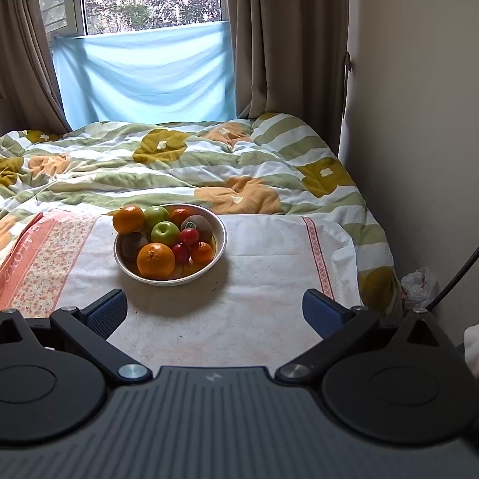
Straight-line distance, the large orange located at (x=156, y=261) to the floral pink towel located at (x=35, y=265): 0.29m.
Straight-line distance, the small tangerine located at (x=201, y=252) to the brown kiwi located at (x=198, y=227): 0.05m.
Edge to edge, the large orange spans 0.06m.
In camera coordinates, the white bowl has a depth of 0.49m.
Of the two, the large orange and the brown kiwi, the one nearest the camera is the large orange.
